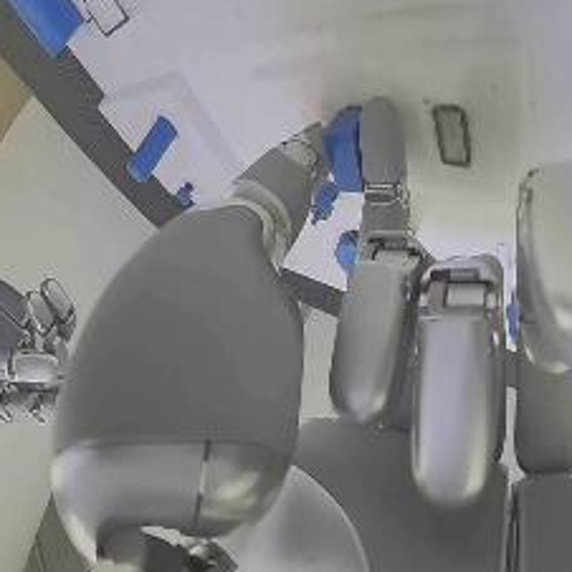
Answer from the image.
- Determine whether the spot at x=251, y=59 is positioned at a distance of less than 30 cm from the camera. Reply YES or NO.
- YES
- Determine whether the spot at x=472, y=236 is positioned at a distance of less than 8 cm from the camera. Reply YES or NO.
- NO
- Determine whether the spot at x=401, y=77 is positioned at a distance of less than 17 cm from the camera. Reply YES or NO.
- YES
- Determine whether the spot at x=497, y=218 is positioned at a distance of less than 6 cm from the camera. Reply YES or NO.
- NO
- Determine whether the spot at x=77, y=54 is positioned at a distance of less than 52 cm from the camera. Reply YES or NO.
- YES
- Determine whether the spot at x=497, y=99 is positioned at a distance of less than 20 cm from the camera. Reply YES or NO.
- YES
